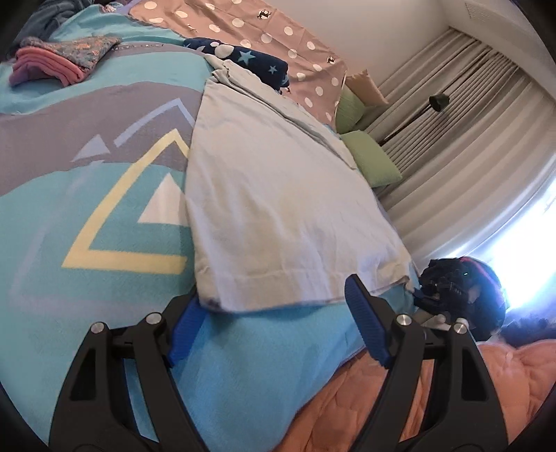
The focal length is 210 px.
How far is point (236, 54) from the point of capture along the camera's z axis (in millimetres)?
500

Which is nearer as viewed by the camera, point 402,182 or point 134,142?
point 134,142

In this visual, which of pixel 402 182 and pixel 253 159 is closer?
pixel 253 159

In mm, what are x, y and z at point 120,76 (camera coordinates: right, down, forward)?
(-228, -210, 191)

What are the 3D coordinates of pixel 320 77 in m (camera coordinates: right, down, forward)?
(0.298, -0.981, 1.204)

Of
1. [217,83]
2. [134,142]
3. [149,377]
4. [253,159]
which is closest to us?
[149,377]

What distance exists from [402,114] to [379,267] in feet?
5.875

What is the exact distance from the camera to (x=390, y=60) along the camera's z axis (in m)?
1.345

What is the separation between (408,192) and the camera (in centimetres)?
137.0

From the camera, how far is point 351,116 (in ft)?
5.069

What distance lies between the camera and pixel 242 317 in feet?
0.357

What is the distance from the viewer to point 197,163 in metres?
0.152

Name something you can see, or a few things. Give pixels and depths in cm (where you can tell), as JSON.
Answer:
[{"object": "orange quilt", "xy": [346, 406]}, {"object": "teal patterned blanket", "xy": [104, 278]}, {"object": "pale white-blue garment", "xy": [278, 195], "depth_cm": 18.5}, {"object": "navy star-print garment", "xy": [250, 62], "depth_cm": 51.0}]

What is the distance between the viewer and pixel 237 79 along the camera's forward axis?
0.325 meters

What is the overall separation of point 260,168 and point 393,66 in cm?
218.0

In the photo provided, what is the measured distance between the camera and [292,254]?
14.6 centimetres

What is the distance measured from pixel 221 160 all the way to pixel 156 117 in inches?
3.30

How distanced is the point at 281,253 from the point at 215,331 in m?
0.067
